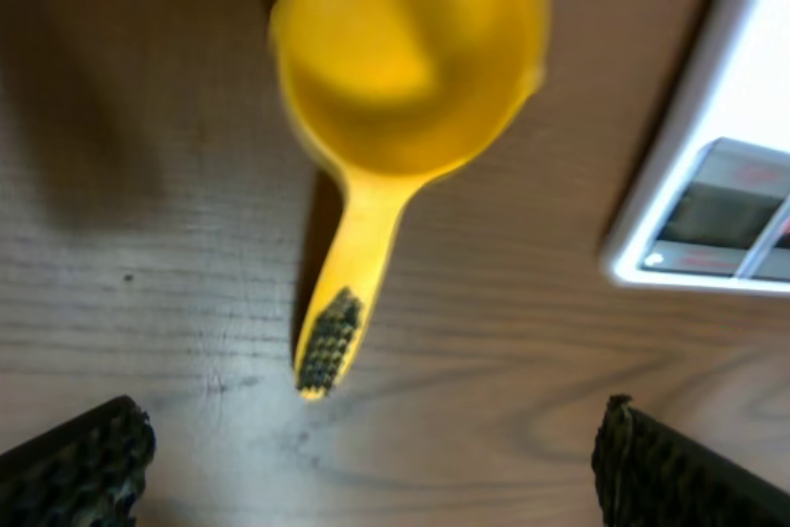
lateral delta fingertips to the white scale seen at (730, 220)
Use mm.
144mm right

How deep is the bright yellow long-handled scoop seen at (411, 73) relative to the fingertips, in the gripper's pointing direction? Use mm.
Approx. 81mm

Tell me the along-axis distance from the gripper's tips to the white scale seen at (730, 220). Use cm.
Approx. 10.9cm

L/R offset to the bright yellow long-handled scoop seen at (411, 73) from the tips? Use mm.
11mm right

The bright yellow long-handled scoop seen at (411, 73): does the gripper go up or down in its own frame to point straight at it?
Up

